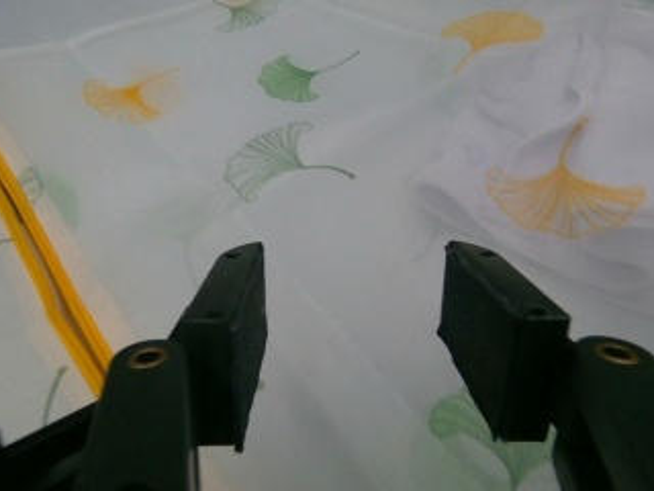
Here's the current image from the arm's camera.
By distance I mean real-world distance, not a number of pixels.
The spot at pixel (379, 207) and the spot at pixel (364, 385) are 82 mm apart.
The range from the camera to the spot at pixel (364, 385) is 158 mm.
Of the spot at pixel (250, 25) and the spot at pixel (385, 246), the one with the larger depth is the spot at pixel (250, 25).
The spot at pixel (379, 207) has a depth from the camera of 205 mm.
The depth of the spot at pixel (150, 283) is 180 mm.
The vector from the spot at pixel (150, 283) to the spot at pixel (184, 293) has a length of 16 mm.
